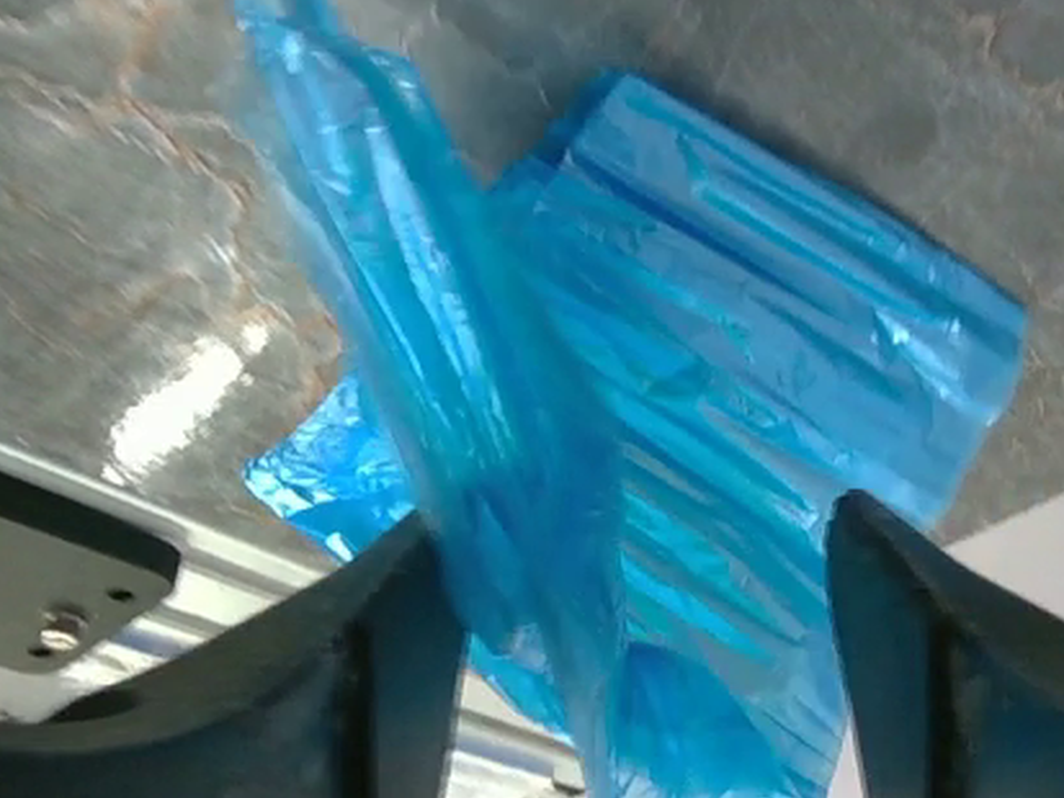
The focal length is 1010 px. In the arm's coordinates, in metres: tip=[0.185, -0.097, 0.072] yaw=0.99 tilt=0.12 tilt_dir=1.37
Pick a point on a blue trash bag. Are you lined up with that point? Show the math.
Blue trash bag: pixel (864, 335)
Spot straight below the gripper: (625, 348)
Offset right in the image ≈ 0.044 m
Offset up in the image ≈ -0.009 m
Image right, in the arm's axes = (cos(yaw), sin(yaw)) = (cos(0.99), sin(0.99)) = (0.549, 0.836)
Image up, in the arm's axes = (-sin(yaw), cos(yaw)) = (-0.836, 0.549)
Move = offset right × image right + offset up × image up = 0.044 × (0.549, 0.836) + (-0.009) × (-0.836, 0.549) = (0.032, 0.032) m
New position = tip + move = (0.185, -0.097) + (0.032, 0.032) = (0.217, -0.065) m
Distance to move = √(0.032² + 0.032²) = 0.045 m
Lined up (within 0.02 m)? 0.045 ≥ 0.02, so no
